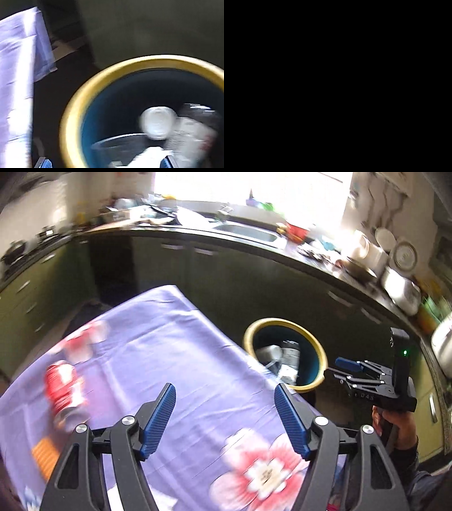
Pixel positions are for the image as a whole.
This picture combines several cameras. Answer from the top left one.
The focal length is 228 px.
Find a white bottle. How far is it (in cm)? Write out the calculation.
Location: (156, 122)
Endpoints: (139, 116), (173, 128)
Size in pixels = sqrt((173 - 139)**2 + (128 - 116)**2) = 36 px
Physical size ~ 5.0 cm
Distance = focal length * physical size / size in pixels = 228 * 5.0 / 36 = 31.7 cm
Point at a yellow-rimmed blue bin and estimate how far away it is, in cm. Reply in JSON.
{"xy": [75, 122], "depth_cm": 28.1}
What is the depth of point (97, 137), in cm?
32.9
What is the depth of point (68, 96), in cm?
131.7
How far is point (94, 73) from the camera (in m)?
1.397
